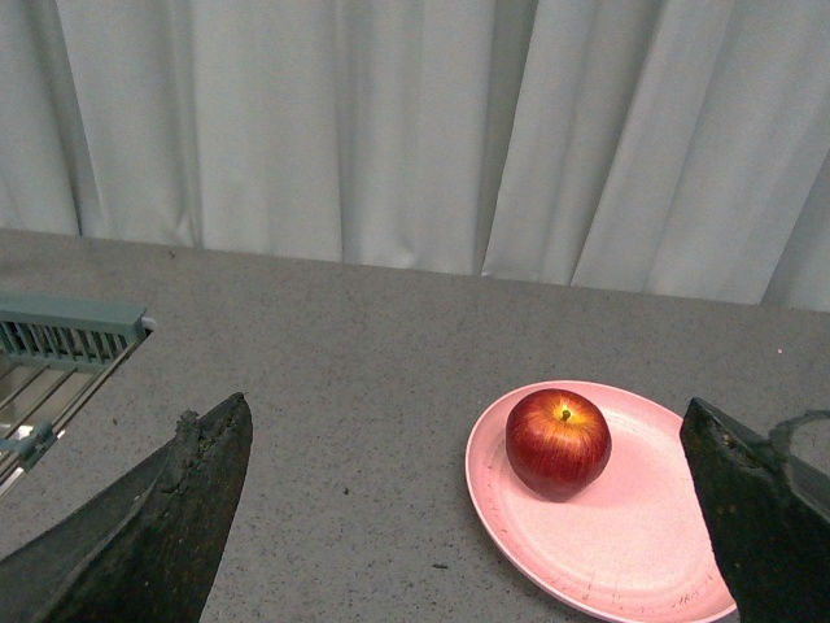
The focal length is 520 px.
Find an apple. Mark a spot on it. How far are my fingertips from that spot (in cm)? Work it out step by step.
Where the fingertips would meet: pixel (465, 414), depth ≈ 10.2 cm
Apple: pixel (558, 435), depth ≈ 38.1 cm
Forward = object depth − fingertip depth = 38.1 − 10.2 = 27.9 cm
Right of the fingertips ≈ 9.7 cm
Down from the fingertips ≈ 6.6 cm
Straight-line distance = √(forward² + right² + down²) = √(27.9² + 9.7² + 6.6²) = 30.3 cm
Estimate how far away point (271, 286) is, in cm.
69.0
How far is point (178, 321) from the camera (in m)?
0.611
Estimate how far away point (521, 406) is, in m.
0.408
